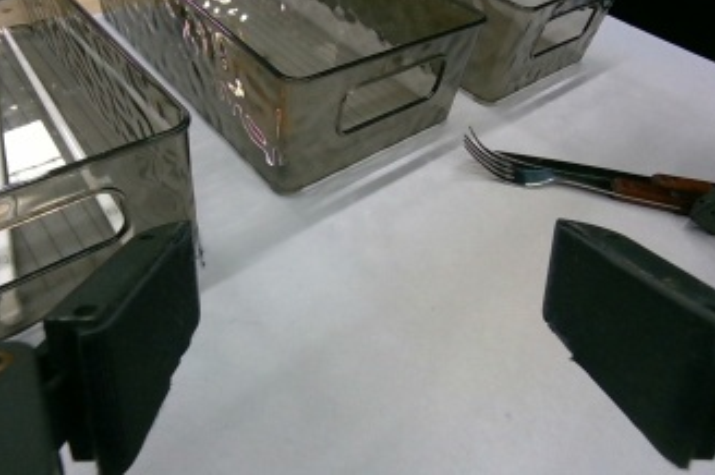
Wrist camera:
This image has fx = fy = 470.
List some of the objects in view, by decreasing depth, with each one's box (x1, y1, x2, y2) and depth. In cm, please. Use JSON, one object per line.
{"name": "metal fork", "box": [464, 129, 619, 196], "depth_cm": 30.5}
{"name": "white plastic stick", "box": [2, 28, 124, 233], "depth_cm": 23.7}

